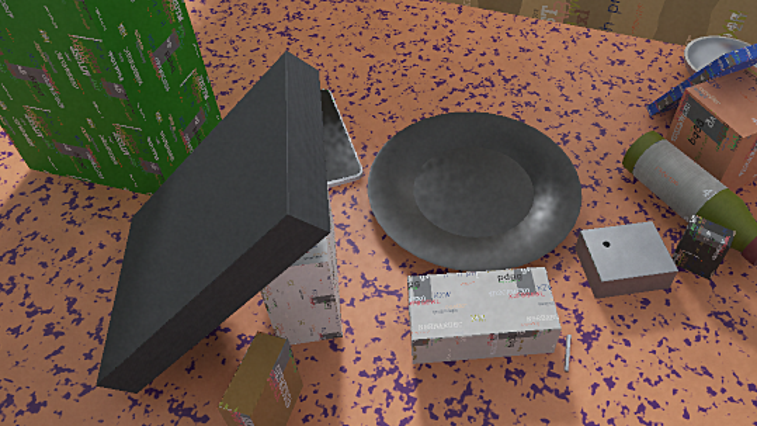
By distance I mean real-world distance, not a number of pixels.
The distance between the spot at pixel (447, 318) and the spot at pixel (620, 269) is 16 centimetres.
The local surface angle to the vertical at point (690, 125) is 0°.
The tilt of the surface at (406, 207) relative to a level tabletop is 18°.
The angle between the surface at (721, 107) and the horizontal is 1°.
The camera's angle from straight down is 39°.
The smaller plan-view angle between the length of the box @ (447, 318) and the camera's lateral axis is 2°.
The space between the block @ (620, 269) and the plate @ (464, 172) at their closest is 1 centimetre.
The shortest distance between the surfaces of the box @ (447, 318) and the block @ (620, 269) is 5 centimetres.
